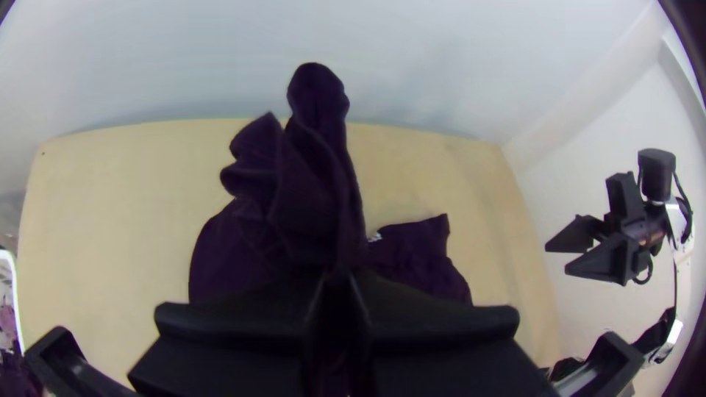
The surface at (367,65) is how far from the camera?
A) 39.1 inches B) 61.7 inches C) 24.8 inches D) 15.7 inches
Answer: D
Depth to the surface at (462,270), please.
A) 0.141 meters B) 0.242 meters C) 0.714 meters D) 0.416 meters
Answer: D
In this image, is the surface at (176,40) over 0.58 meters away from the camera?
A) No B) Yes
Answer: A
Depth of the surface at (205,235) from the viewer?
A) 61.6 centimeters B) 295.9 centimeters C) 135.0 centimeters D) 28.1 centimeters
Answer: D
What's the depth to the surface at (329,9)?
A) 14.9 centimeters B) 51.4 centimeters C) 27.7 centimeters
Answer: C
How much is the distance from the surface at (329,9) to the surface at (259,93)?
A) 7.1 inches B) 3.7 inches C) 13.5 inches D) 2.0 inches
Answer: A
